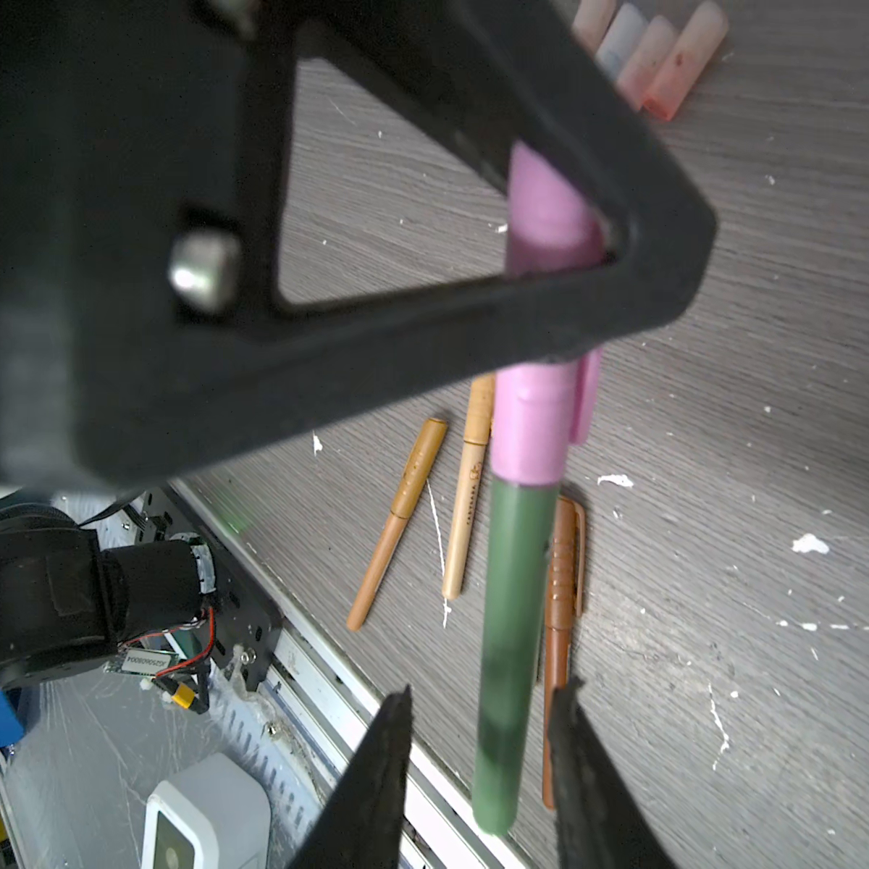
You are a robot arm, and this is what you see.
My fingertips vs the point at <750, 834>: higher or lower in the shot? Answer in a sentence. The fingertips are higher in the shot.
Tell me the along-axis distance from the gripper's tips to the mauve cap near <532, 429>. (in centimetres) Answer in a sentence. For the fingertips to be even with the mauve cap near <532, 429>, the arm must advance 0.8 cm.
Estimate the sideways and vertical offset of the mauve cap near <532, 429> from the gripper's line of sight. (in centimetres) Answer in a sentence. The horizontal and vertical correction to target the mauve cap near <532, 429> is 0.9 cm right and 5.4 cm up.
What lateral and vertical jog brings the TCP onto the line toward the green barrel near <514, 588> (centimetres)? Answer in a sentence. Pointing the fingers straight at the green barrel near <514, 588> calls for a shift of 0.6 cm right and 2.6 cm up.
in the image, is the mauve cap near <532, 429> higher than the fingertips Yes.
